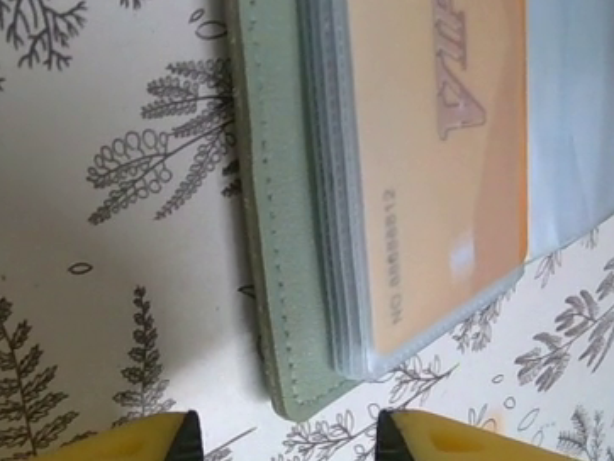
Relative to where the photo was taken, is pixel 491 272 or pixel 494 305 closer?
pixel 491 272

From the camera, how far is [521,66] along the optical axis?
0.14m

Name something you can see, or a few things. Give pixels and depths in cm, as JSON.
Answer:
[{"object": "orange card", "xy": [433, 78], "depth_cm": 11.5}]

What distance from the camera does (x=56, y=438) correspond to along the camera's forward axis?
0.09 metres

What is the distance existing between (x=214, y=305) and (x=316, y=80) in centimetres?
3.9

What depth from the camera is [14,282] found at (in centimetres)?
8.3

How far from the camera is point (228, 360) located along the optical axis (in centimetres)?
11.1

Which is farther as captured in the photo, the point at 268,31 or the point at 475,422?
the point at 475,422

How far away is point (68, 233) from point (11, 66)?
23 millimetres

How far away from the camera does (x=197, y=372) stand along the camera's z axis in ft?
0.35

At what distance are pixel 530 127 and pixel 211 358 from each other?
3.30 inches

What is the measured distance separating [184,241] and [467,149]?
2.29 inches

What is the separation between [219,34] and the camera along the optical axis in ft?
0.32

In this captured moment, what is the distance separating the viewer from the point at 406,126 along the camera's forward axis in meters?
0.11

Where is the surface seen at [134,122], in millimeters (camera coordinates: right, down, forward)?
(-24, -15, 91)

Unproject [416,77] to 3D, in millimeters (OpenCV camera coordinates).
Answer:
(18, -26, 111)

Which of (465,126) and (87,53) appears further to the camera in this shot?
(465,126)

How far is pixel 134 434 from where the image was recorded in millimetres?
82
